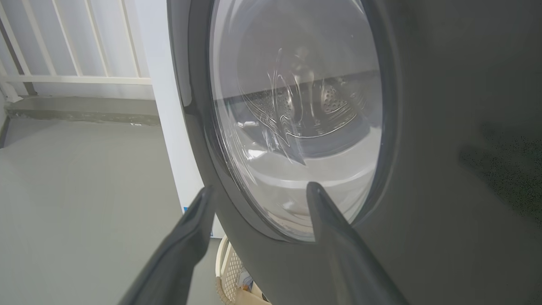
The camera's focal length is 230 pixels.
the white railing at pixel [65, 38] camera depth (metres): 1.016
the spot at pixel [101, 219] depth estimate (metres): 0.670
the spot at pixel [50, 25] camera depth (metres): 0.987
nearer to lens (the spot at pixel [97, 57] / the spot at pixel [69, 277]): spot at pixel [69, 277]
the spot at pixel [78, 247] vs the spot at pixel [11, 82] closest: spot at pixel [78, 247]
camera-to-spot at pixel [13, 88] distance (metres): 1.116
